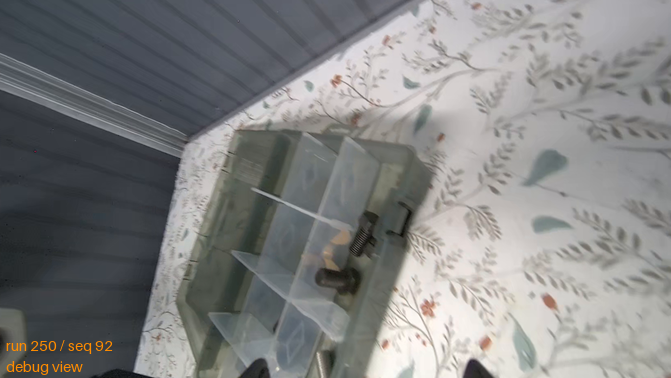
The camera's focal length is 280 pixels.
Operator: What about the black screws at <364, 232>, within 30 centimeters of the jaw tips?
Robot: yes
